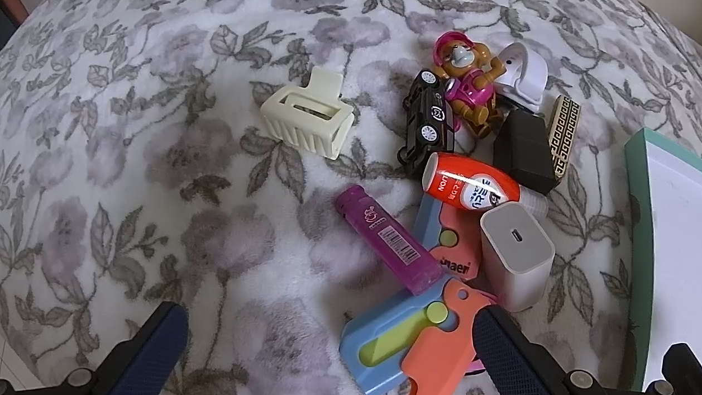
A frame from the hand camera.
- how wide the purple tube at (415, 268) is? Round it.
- 2 cm
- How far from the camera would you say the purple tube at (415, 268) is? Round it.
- 15 cm
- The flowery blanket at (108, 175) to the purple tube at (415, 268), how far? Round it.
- 23 cm
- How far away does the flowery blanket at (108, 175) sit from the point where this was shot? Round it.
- 23 cm
